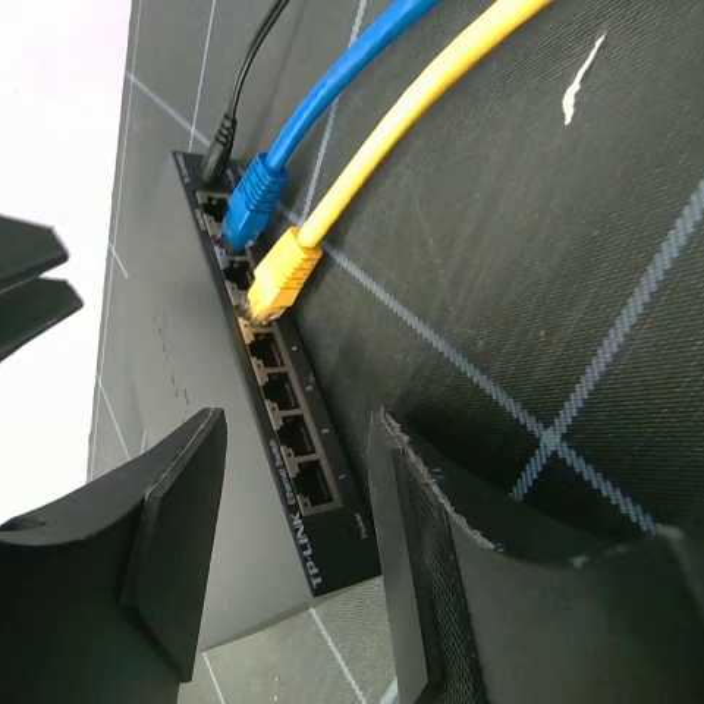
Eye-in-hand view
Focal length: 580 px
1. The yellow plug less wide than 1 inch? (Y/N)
Y
